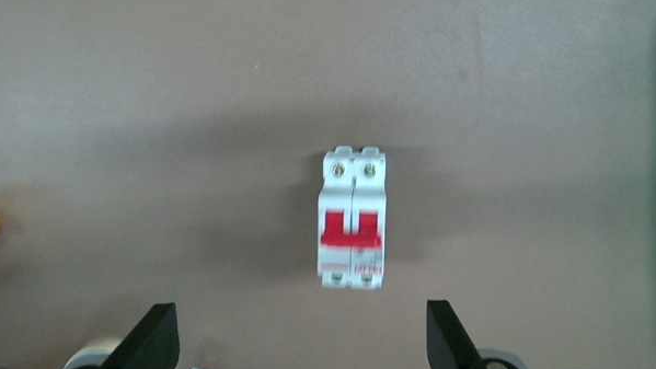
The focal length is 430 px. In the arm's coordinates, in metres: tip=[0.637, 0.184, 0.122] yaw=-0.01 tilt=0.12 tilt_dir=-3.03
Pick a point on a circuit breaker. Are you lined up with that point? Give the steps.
Circuit breaker: pixel (353, 231)
Where the gripper would land: (322, 251)
Gap right in the picture ≈ 0.016 m
Gap up in the picture ≈ 0.011 m
Picture right, in the arm's axes = (cos(yaw), sin(yaw)) = (cos(-0.01), sin(-0.01)) = (1.000, -0.010)
Picture up, in the arm's axes = (-sin(yaw), cos(yaw)) = (0.010, 1.000)
Move = gap right · picture right + gap up · picture up = 0.016 · (1.000, -0.010) + 0.011 · (0.010, 1.000) = (0.016, 0.011) m
Goal = tip + move = (0.637, 0.184) + (0.016, 0.011) = (0.653, 0.195) m
Distance to move = √(0.016² + 0.011²) = 0.019 m
Lined up (within 0.02 m)? 0.019 < 0.02, so yes
